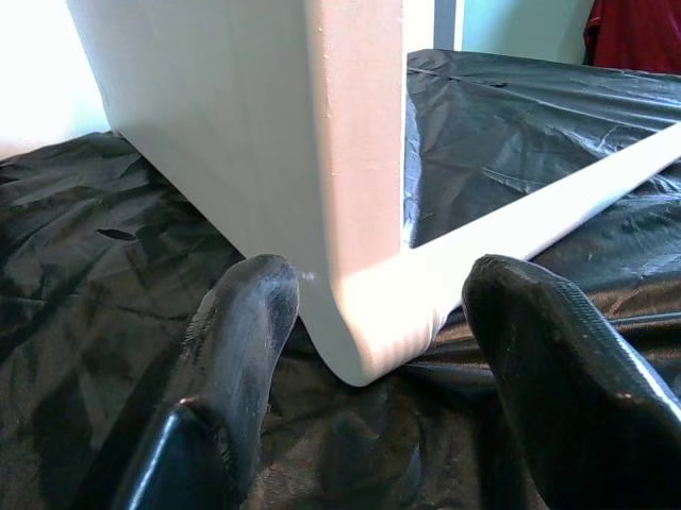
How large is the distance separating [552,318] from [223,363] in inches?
2.02

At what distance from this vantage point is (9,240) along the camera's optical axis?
1.097ft

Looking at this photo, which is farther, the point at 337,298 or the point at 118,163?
the point at 118,163

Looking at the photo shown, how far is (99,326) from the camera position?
0.831ft

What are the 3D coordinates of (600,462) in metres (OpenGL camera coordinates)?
(0.035, -0.029, -0.060)

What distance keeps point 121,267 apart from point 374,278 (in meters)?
0.206

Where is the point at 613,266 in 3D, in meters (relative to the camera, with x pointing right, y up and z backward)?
(0.157, -0.006, -0.256)

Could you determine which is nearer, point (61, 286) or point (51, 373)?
point (51, 373)

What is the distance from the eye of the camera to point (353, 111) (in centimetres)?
14.4

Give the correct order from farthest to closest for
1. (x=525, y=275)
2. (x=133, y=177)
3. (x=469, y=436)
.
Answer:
(x=133, y=177) → (x=469, y=436) → (x=525, y=275)

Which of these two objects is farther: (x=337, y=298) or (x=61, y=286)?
(x=61, y=286)

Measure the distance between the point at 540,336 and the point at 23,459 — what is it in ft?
0.720

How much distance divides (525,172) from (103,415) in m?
0.340

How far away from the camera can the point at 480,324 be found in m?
0.097

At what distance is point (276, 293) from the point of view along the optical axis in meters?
0.089

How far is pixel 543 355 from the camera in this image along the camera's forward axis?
7.0 centimetres

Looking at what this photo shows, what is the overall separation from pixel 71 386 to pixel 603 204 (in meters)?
0.348

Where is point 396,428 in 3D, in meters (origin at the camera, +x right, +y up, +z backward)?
(0.020, -0.073, -0.182)

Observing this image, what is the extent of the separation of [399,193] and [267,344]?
0.106 meters

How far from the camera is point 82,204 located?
0.382 meters

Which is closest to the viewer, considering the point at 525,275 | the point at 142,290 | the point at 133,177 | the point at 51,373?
the point at 525,275

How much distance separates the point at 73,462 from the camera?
7.21 inches

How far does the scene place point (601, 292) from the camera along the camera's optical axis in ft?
0.776
